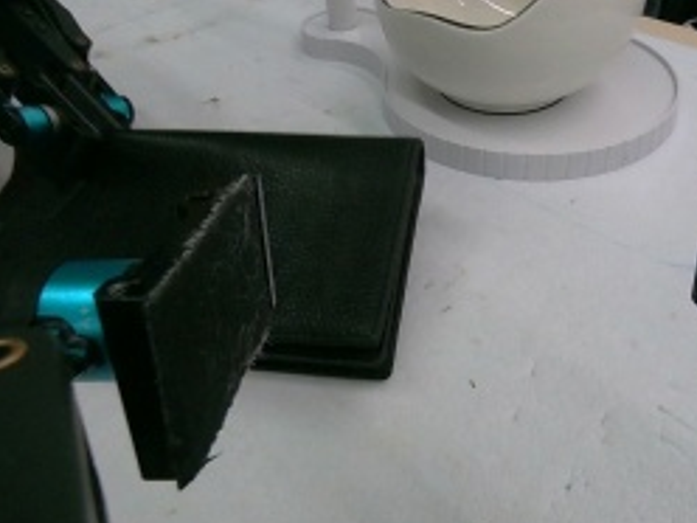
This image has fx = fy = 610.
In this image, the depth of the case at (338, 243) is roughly 24.1 cm.
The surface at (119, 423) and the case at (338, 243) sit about 9.8 cm from each other.
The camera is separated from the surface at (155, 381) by 7.5 cm.
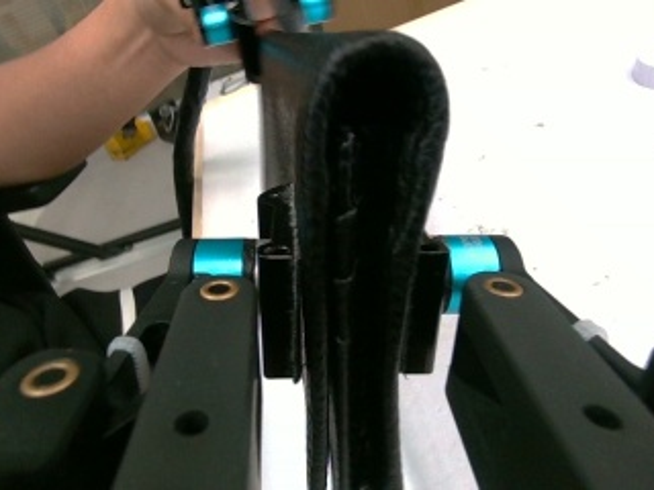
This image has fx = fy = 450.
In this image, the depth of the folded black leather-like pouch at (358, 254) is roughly 7.7 cm.
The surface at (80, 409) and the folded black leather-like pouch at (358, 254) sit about 4.7 cm from each other.
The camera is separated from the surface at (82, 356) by 6.0 cm.
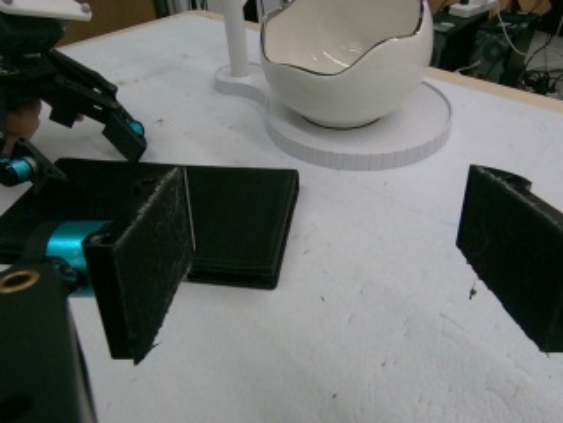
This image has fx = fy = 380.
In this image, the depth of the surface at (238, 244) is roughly 21.8 cm.
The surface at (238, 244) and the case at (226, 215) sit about 2.5 cm from each other.
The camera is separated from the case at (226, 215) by 23.6 cm.
